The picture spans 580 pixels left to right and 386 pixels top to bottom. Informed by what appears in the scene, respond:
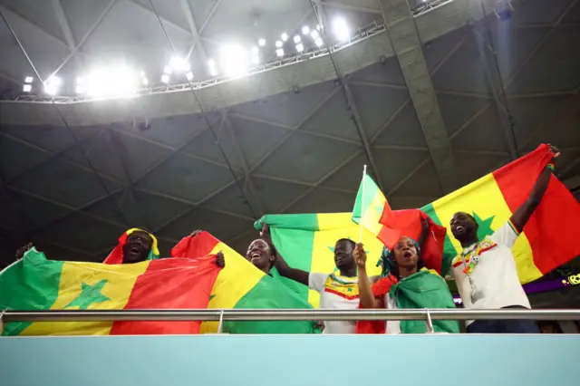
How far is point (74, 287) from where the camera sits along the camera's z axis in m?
4.14

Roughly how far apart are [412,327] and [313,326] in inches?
46.0

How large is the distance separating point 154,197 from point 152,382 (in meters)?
12.3

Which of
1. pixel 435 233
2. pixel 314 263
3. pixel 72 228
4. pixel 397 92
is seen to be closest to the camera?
pixel 435 233

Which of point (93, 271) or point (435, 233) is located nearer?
point (93, 271)

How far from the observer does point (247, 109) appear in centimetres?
1249

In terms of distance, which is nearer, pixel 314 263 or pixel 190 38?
pixel 314 263

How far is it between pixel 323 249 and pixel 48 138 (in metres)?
9.45

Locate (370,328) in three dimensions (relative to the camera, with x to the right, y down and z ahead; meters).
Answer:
(0.57, 0.96, 3.58)

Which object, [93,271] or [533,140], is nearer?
[93,271]

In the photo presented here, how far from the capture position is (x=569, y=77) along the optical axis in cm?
1190

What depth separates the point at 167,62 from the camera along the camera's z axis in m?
13.0

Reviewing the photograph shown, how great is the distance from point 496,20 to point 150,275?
9662 millimetres

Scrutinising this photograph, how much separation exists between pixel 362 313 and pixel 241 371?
74 cm

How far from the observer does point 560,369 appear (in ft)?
8.63

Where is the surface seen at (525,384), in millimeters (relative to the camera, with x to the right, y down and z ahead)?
(1194, 973, 2564)

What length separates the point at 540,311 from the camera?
2840mm

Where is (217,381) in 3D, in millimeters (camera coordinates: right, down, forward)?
(-381, 981, 2637)

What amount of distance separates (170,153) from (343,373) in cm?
1151

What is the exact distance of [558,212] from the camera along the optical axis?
206 inches

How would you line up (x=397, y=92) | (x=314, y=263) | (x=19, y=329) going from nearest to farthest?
(x=19, y=329), (x=314, y=263), (x=397, y=92)

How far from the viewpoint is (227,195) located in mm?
14617

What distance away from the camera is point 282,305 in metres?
4.42
